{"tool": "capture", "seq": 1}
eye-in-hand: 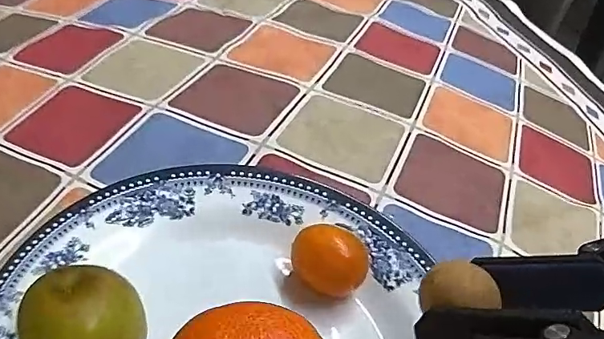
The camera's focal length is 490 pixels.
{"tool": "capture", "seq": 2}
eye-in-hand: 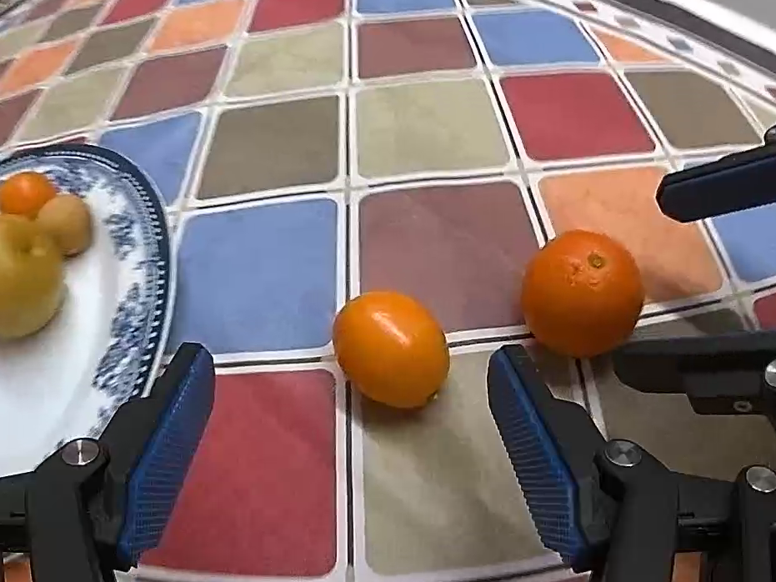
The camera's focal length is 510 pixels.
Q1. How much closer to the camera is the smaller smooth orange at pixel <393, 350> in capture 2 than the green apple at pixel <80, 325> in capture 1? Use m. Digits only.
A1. 0.025

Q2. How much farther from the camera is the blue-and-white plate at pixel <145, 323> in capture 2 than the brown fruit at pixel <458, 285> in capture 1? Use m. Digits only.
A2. 0.029

